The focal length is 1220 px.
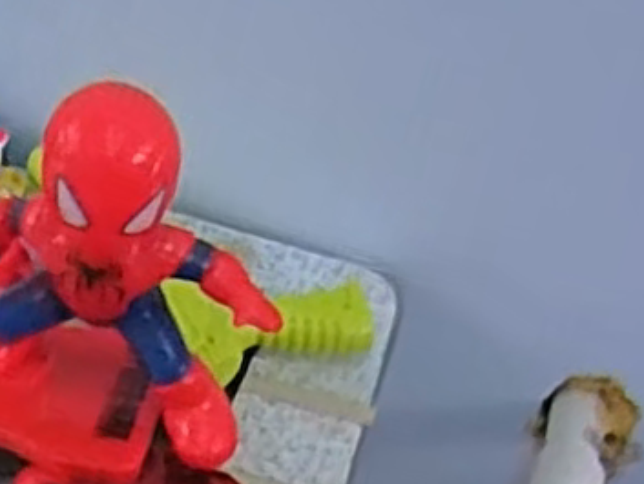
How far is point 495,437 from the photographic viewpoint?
924mm

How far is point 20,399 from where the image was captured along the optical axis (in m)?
0.518

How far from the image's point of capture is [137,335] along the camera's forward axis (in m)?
0.502

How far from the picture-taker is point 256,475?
1.902ft

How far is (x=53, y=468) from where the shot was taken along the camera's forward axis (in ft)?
1.650

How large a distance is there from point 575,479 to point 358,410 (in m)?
0.141

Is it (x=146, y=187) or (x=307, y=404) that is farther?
(x=307, y=404)

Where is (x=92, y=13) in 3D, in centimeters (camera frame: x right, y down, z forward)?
(-16.9, -16.8, 88.9)

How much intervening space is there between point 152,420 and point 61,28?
44.2 centimetres

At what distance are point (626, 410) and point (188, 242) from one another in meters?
0.376

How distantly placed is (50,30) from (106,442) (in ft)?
1.427

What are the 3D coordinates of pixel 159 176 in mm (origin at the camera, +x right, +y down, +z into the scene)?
(-58, -23, 432)

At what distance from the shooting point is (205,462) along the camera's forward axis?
1.675 feet

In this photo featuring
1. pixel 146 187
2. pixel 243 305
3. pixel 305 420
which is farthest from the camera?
pixel 305 420

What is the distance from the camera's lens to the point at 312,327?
0.634 meters

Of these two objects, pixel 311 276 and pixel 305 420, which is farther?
pixel 311 276

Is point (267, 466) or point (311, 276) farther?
point (311, 276)

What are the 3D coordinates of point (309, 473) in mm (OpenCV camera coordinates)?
(-6, 111, 584)

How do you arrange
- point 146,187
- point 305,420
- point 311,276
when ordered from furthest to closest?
point 311,276
point 305,420
point 146,187

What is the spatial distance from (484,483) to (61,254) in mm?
532

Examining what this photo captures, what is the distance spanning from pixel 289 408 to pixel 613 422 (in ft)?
0.770

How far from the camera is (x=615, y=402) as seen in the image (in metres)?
0.744

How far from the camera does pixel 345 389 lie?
0.635 m
